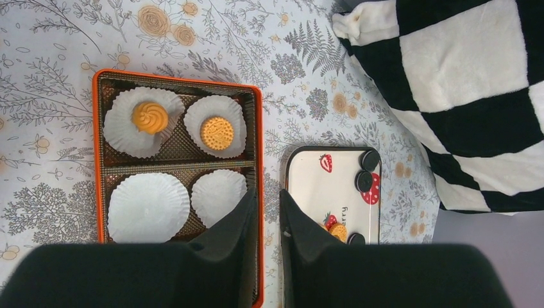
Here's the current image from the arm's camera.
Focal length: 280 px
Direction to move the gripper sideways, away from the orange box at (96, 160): right.
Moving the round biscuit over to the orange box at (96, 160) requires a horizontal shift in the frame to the left.
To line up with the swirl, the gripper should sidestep left.
